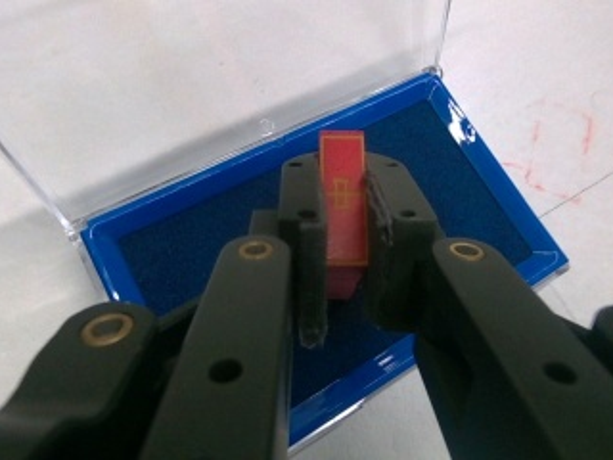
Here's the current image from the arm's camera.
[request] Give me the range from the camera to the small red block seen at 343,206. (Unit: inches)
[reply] 4.2 inches
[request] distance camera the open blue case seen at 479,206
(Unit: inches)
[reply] 5.5 inches
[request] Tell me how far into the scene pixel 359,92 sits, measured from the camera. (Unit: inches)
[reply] 6.5 inches
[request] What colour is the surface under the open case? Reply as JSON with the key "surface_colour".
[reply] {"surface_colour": "white"}
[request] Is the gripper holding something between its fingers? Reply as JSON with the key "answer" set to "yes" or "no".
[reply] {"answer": "yes"}
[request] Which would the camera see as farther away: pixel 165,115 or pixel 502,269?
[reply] pixel 165,115
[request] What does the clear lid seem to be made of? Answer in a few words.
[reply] Transparent plastic
